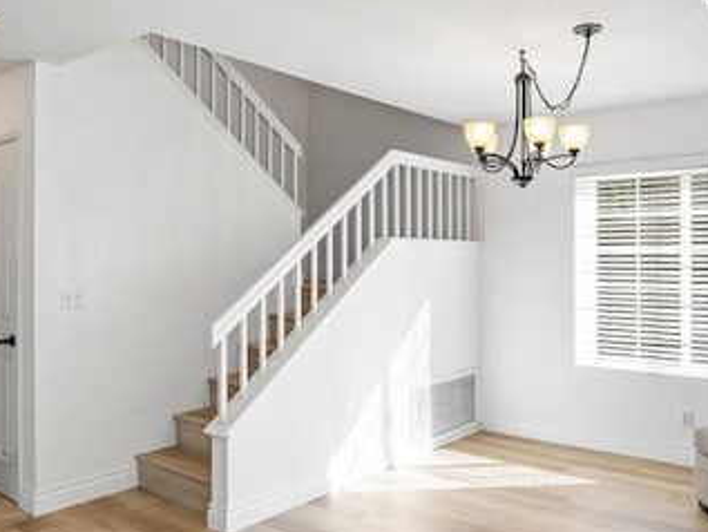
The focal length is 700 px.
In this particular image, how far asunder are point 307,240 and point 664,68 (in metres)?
2.22

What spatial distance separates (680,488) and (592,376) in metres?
1.05

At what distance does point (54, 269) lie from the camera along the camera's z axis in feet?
13.6

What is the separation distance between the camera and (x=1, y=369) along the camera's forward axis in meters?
4.46

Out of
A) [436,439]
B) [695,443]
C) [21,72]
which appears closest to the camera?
[695,443]

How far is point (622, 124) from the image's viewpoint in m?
4.56

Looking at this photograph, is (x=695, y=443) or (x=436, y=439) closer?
(x=695, y=443)

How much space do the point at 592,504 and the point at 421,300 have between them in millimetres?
1782

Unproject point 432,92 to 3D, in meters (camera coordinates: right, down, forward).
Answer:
(0.51, -1.09, 4.34)

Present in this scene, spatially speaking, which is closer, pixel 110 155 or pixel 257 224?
pixel 110 155

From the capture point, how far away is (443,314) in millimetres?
5075

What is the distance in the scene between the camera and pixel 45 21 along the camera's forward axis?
3.31 metres

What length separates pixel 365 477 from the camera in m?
4.43

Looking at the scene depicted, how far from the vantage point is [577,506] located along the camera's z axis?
147 inches

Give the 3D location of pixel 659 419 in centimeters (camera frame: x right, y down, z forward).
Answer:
(206, 103, 443)

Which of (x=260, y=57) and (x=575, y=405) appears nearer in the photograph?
(x=260, y=57)

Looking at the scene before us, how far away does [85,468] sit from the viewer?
4281 millimetres

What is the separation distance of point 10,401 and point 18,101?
168 cm

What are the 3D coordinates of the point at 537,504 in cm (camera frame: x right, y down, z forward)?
(104, 133, 382)

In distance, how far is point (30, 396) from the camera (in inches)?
162

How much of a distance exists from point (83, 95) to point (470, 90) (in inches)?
87.3

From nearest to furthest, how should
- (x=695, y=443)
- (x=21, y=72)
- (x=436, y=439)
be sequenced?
(x=695, y=443) < (x=21, y=72) < (x=436, y=439)

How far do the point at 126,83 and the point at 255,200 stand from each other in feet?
3.81
